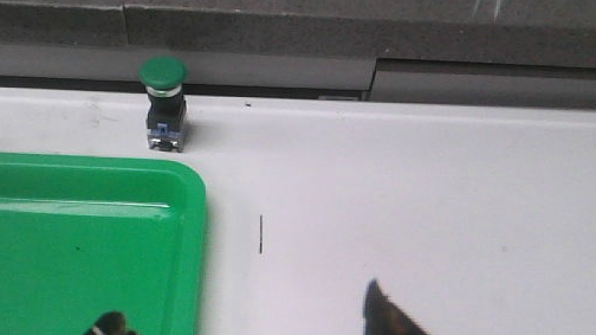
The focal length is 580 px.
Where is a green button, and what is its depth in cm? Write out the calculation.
Location: (161, 73)
Endpoints: (140, 73), (186, 73)
Apparent span = 186 − 140 = 46 px
True span ≈ 3.7 cm
Depth = focal length × true span ÷ apparent span = 580 × 3.7 ÷ 46 = 46.7 cm
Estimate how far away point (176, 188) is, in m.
0.454
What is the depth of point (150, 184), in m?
0.458
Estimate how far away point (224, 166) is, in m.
0.502
